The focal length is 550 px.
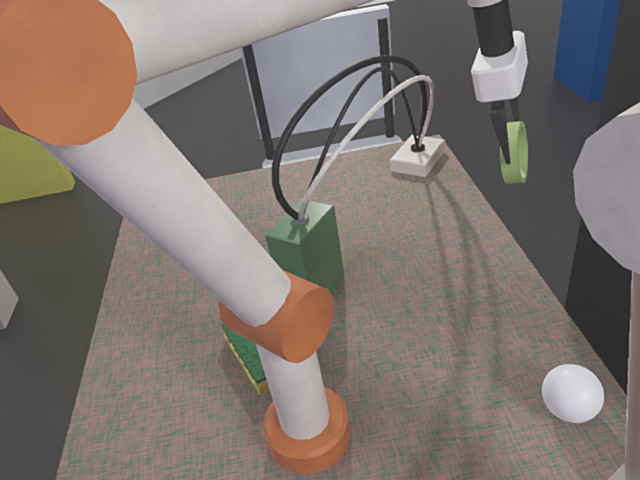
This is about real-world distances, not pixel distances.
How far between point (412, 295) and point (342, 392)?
0.176 metres

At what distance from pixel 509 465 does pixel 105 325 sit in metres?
0.548

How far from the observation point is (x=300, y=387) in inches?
19.80

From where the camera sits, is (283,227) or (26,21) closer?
(26,21)

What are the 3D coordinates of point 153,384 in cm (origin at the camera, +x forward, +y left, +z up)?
(67.8, 20.4, -17.7)

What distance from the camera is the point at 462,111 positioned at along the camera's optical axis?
2.817 m

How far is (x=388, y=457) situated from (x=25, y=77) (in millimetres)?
479

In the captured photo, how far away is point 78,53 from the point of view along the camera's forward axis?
241 mm

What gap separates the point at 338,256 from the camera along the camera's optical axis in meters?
0.754

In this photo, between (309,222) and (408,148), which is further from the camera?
(408,148)

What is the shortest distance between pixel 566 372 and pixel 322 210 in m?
0.333

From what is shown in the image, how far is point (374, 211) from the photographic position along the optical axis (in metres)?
0.904

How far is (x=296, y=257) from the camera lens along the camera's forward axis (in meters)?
0.676

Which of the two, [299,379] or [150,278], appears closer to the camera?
[299,379]

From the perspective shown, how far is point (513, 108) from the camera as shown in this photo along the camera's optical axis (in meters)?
0.833

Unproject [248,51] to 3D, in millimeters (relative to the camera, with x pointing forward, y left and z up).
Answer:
(1518, 196, 517)

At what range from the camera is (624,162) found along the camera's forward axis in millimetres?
221

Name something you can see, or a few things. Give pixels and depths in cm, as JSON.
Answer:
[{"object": "ball", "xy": [573, 393], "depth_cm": 53.2}]
